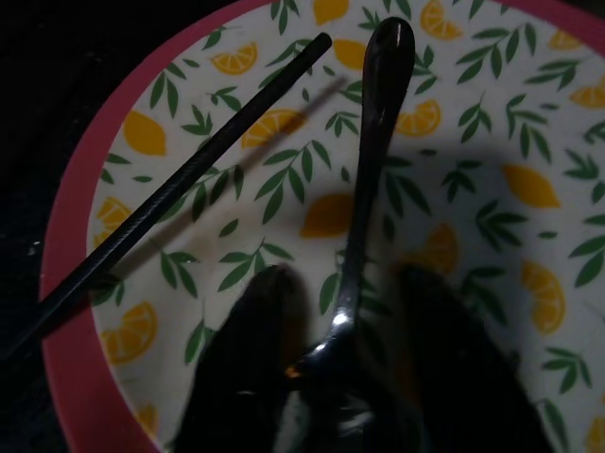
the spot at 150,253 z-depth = 11 cm.
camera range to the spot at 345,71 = 14 cm.
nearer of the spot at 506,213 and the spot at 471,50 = The spot at 506,213.
